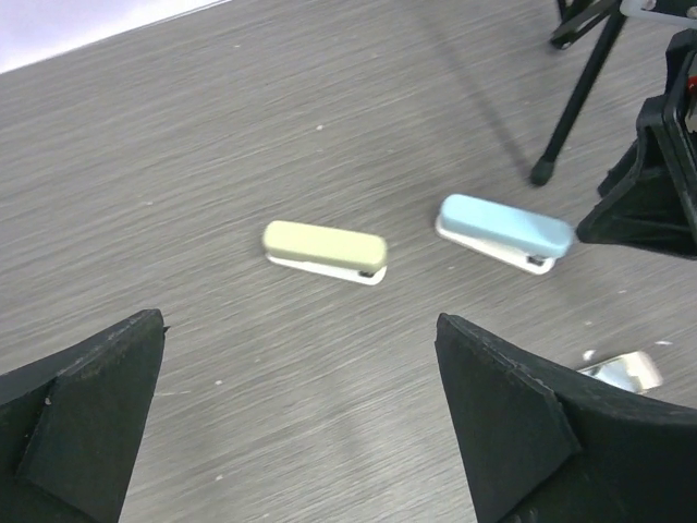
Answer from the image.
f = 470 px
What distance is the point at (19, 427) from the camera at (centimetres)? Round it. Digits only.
7
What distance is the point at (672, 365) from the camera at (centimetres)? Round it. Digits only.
41
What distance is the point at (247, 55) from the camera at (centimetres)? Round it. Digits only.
51
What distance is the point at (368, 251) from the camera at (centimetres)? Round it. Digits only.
38
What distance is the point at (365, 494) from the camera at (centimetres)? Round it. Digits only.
36
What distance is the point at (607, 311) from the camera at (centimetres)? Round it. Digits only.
42
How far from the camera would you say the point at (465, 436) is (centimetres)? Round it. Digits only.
13
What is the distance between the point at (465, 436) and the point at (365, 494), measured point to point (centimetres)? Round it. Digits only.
27
